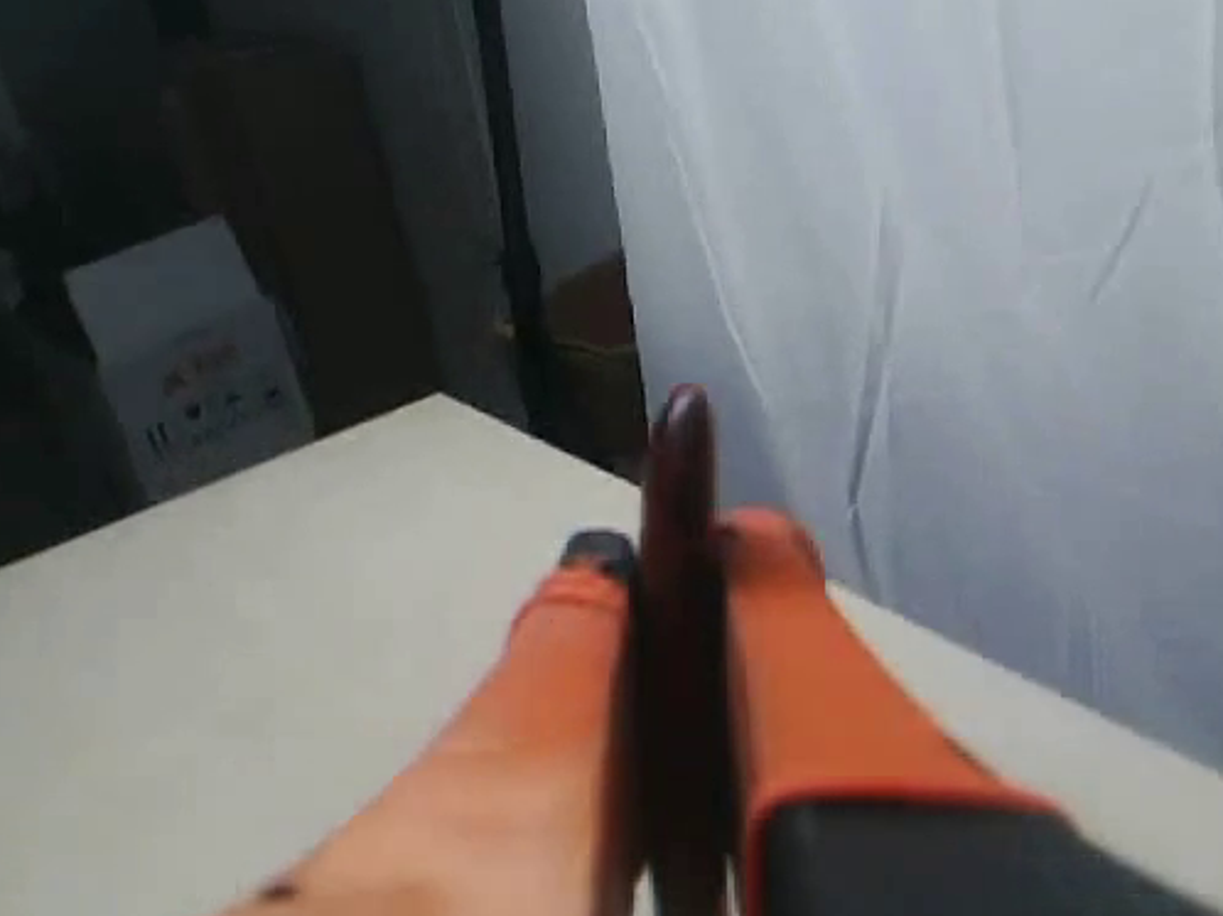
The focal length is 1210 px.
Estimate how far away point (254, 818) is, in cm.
45.7
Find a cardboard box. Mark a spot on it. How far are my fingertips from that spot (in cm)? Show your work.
Where the fingertips would meet: at (681, 632), depth: about 12.0 cm
Cardboard box: at (202, 399), depth: about 145.4 cm
Forward = object depth - fingertip depth = 145.4 - 12.0 = 133.4 cm
Right of the fingertips: about -55.5 cm
Down from the fingertips: about 9.3 cm
Straight-line distance = sqrt(forward^2 + right^2 + down^2) = sqrt(133.4^2 + (-55.5)^2 + 9.3^2) = 144.8 cm
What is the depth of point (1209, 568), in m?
0.538
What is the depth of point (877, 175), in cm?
63.0
